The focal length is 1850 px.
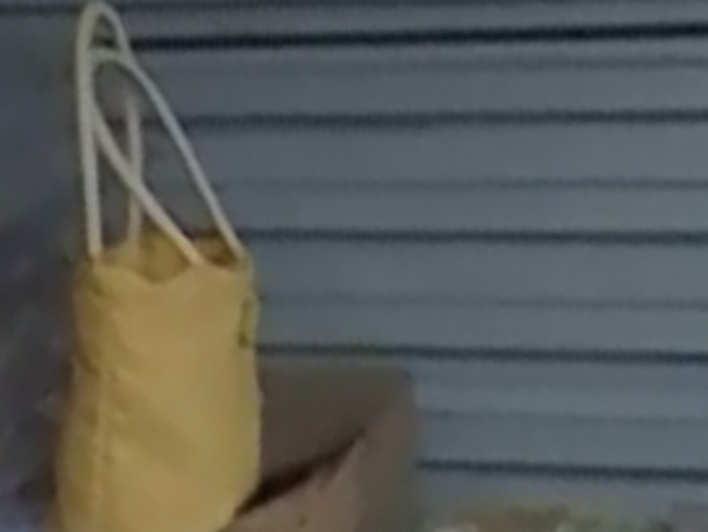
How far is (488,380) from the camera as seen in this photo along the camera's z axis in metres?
1.184

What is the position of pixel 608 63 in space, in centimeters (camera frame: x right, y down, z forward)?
(14.8, -11.8, 111.3)

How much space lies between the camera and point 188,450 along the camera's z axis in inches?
32.87

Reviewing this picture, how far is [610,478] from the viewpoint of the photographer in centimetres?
117.8

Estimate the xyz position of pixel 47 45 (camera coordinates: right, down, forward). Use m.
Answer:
(-0.176, -0.127, 1.058)

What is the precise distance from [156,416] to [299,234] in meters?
0.433

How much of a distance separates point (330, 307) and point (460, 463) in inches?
5.27

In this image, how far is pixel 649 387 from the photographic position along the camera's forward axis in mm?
1163

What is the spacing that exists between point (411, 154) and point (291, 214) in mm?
96

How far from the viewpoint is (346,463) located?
0.958 metres

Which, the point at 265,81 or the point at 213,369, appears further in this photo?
the point at 265,81

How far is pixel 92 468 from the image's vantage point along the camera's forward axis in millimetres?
834

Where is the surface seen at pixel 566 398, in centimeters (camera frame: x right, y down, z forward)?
(13.2, 8.3, 117.1)

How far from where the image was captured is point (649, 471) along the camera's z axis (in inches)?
46.20

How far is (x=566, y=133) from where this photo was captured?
3.783ft

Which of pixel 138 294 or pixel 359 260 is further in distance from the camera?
pixel 359 260

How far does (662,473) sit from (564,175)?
0.195 metres

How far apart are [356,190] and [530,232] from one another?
4.73 inches

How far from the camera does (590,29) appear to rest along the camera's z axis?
113.9cm

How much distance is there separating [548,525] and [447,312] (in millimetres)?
274
